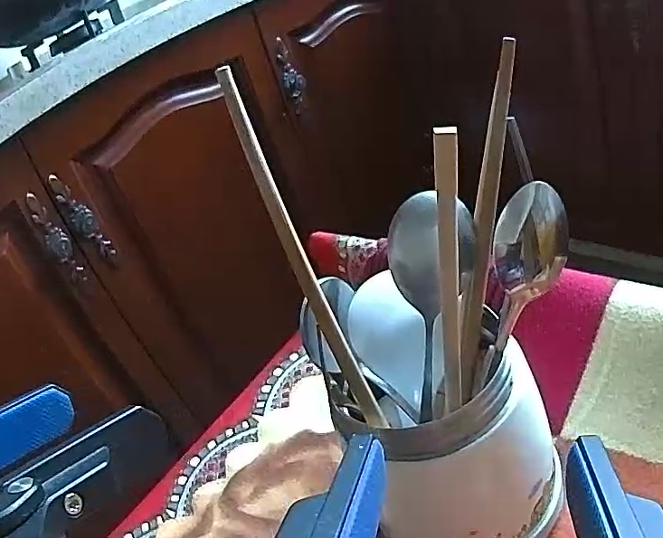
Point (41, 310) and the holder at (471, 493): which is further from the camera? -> Point (41, 310)
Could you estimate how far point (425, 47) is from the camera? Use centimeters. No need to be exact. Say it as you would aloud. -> One hundred nine centimetres
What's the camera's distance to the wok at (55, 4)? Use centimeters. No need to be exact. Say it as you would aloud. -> Seventy-five centimetres
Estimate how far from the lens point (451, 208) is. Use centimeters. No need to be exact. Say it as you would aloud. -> Eighteen centimetres
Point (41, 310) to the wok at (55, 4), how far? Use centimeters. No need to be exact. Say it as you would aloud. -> Forty-eight centimetres
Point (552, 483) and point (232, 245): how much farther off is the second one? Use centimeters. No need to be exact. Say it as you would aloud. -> Sixty-three centimetres
